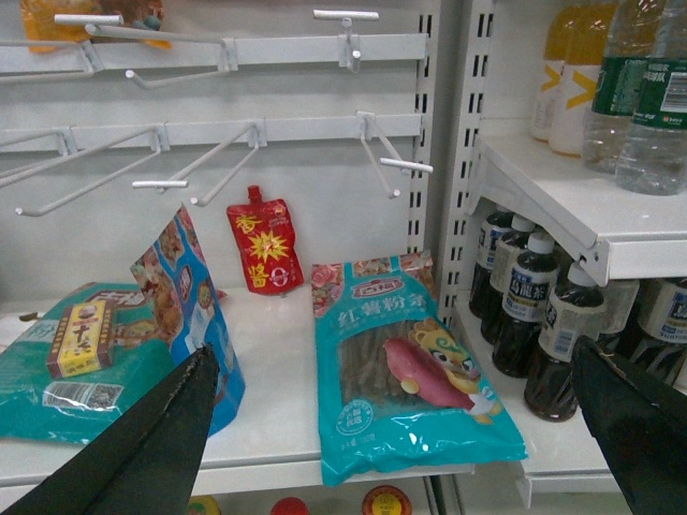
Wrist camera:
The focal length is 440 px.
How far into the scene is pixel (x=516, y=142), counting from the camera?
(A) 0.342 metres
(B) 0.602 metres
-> B
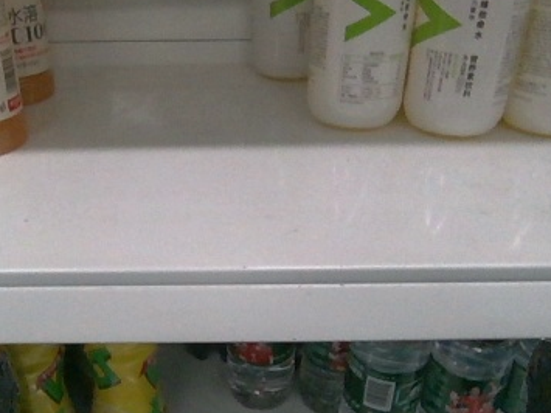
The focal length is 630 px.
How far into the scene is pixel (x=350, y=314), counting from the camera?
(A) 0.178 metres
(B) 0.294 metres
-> B
